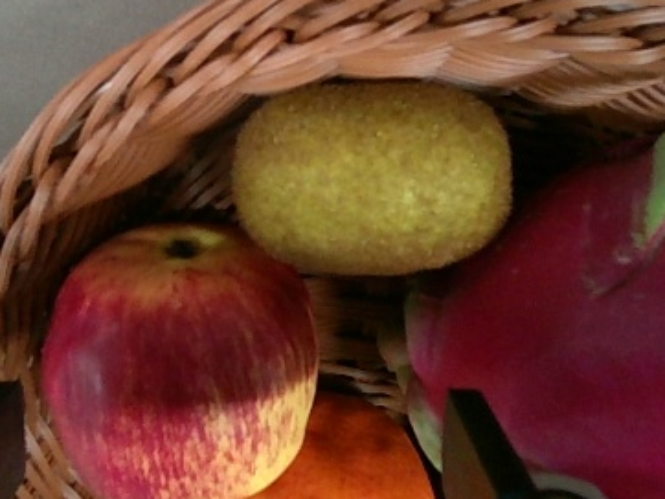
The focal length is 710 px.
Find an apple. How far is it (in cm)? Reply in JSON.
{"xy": [182, 345], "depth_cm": 15.9}
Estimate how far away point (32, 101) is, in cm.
21.3
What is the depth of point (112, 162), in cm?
15.9
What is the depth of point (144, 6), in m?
0.202
